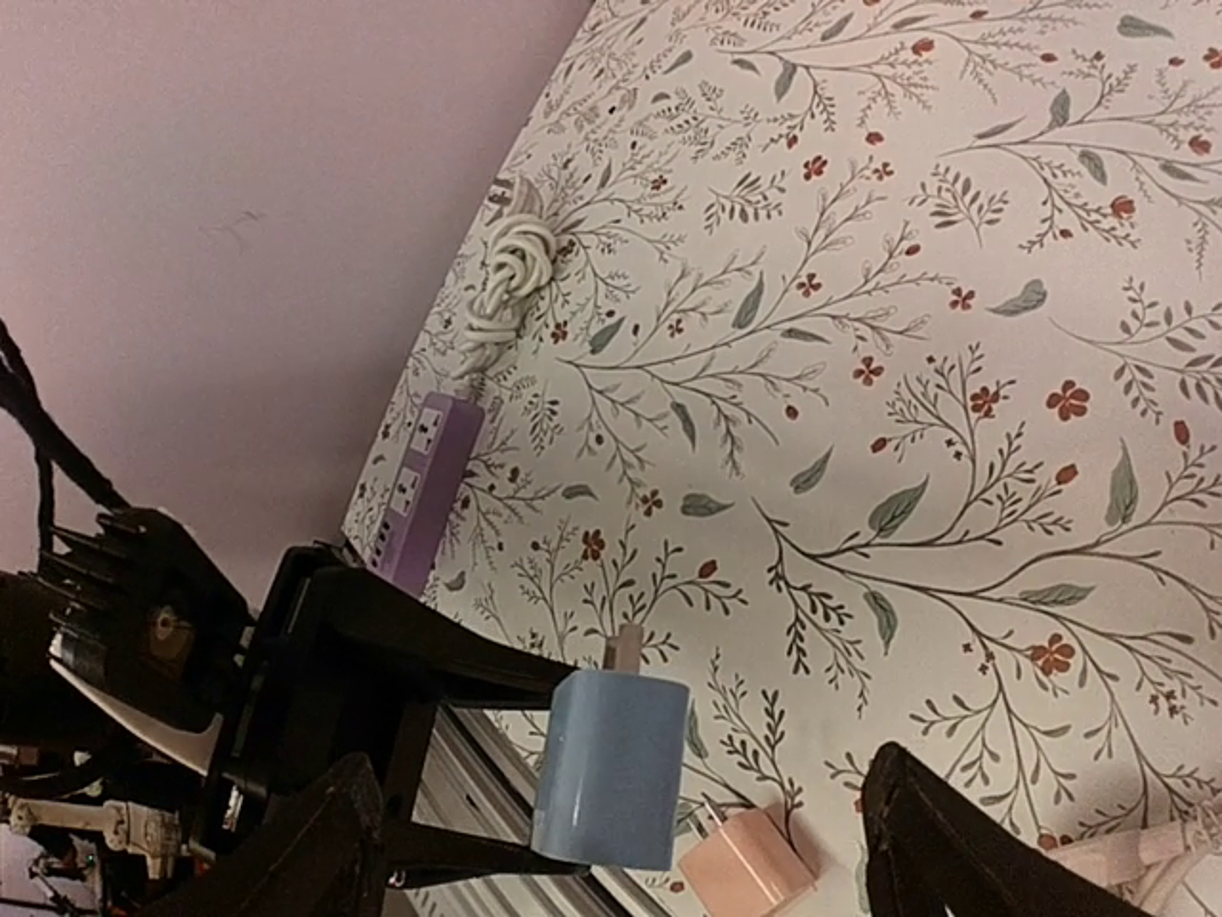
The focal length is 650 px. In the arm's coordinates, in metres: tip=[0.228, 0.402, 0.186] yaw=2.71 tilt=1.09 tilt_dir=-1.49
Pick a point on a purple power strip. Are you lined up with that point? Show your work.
Purple power strip: at (447, 425)
Where the gripper would land if it went straight down: (944, 738)
Gap right in the image ≈ -0.301 m
Gap up in the image ≈ 0.237 m
Image right, in the arm's axes = (cos(yaw), sin(yaw)) = (cos(2.71), sin(2.71)) = (-0.908, 0.418)
Image up, in the arm's axes = (-sin(yaw), cos(yaw)) = (-0.418, -0.908)
Move = gap right * image right + gap up * image up = -0.301 * (-0.908, 0.418) + 0.237 * (-0.418, -0.908) = (0.174, -0.341) m
Target = tip + move = (0.228, 0.402) + (0.174, -0.341) = (0.402, 0.061) m
Distance to move = sqrt(0.174^2 + (-0.341)^2) = 0.383 m
Lined up (within 0.02 m)? 0.383 >= 0.02, so no
